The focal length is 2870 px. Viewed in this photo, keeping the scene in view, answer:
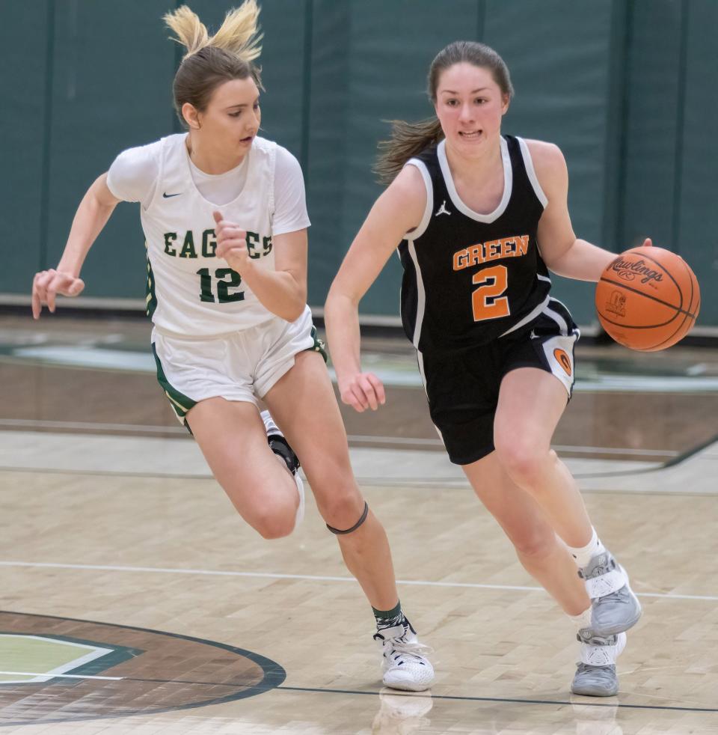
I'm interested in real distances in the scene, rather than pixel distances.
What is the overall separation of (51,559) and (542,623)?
2273 millimetres

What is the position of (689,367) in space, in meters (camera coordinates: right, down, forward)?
(2.78, 0.00, 24.09)

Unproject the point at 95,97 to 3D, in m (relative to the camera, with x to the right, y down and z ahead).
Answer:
(-2.63, -2.69, 28.62)

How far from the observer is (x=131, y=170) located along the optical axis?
314 inches

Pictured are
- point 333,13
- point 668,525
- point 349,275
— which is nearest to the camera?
point 349,275

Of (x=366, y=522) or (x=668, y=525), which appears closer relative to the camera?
(x=366, y=522)

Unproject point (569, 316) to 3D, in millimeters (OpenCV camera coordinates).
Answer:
(586, -143, 7988)

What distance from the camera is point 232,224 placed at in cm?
720

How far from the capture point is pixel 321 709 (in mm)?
7285

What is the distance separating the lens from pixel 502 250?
7578 millimetres

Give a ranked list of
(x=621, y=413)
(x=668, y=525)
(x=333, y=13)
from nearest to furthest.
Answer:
(x=668, y=525) → (x=621, y=413) → (x=333, y=13)

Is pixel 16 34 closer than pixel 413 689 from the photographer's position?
No

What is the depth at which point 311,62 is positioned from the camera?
1107 inches

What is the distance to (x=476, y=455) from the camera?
7.65 m

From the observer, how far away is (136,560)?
34.9 feet

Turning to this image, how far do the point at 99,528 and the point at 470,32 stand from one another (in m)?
16.0

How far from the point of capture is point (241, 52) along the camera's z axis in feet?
26.2

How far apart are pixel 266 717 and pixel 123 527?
462 centimetres

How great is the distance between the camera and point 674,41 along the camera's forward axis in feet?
88.9

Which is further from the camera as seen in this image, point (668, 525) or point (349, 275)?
point (668, 525)

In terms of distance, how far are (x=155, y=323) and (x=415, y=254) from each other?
1.03 meters

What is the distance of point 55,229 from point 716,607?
65.4ft

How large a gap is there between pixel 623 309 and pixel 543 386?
0.64 m
